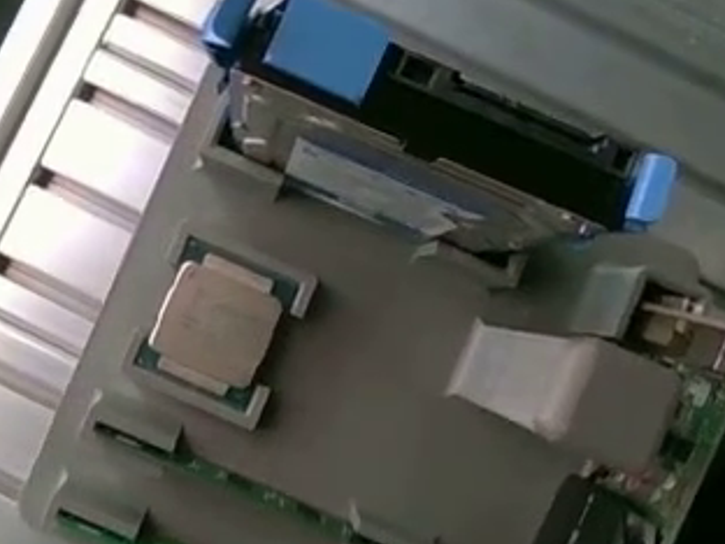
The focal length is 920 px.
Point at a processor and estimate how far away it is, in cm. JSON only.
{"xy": [214, 326], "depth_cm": 35.5}
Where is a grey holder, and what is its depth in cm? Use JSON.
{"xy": [400, 426], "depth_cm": 36.7}
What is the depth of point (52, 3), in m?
0.383
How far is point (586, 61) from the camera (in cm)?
38.0
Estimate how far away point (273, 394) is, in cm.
36.7
